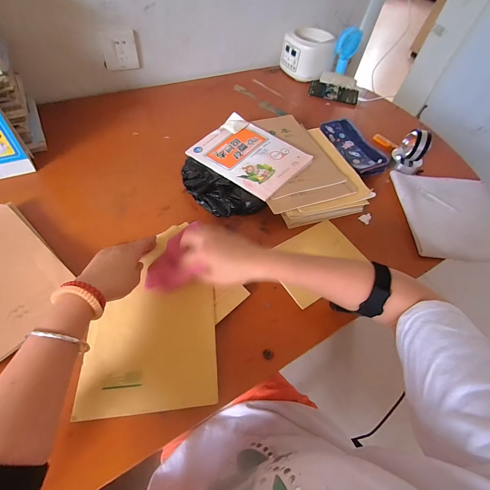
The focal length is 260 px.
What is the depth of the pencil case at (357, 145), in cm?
65.9
